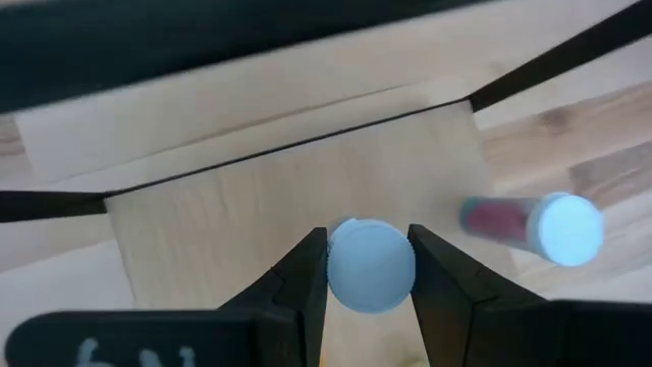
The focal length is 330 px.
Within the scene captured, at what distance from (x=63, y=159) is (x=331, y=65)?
7.06 inches

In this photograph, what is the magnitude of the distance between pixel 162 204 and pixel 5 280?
12.2cm

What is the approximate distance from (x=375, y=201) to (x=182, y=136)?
5.09 inches

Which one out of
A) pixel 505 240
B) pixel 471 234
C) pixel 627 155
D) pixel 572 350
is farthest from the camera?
pixel 627 155

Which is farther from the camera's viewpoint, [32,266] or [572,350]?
[32,266]

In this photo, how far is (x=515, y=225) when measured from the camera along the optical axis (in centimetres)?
13.5

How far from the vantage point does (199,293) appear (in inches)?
6.66

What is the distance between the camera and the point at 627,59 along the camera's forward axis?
26.1 cm

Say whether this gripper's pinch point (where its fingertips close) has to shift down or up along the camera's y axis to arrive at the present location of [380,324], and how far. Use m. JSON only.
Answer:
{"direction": "down", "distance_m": 0.058}

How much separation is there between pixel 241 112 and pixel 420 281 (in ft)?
0.557

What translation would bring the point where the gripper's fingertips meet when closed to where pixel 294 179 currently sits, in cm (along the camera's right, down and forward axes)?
(-2.9, -2.1, 6.8)

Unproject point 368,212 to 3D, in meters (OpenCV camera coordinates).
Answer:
(0.021, 0.015, 0.183)

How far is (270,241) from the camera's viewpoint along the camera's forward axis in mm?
175

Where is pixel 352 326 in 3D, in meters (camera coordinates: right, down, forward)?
(0.013, 0.077, 0.180)

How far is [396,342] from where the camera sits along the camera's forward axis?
18.4 cm

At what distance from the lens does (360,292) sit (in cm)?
9.3

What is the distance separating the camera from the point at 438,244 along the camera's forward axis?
0.091 metres

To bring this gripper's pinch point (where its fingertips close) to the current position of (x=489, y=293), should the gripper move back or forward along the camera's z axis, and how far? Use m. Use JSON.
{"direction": "back", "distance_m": 0.045}

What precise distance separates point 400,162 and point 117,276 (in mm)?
186

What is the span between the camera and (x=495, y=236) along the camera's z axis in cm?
15.0

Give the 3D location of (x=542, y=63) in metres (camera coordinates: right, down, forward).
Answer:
(0.082, -0.047, 0.127)

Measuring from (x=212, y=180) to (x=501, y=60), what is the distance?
0.222m

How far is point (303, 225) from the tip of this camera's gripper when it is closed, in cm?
7.3

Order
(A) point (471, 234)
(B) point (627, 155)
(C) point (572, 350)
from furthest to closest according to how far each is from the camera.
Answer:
1. (B) point (627, 155)
2. (A) point (471, 234)
3. (C) point (572, 350)

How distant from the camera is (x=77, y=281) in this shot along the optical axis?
0.202 m

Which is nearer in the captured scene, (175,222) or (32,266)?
(175,222)

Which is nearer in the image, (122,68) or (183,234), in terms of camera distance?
(183,234)
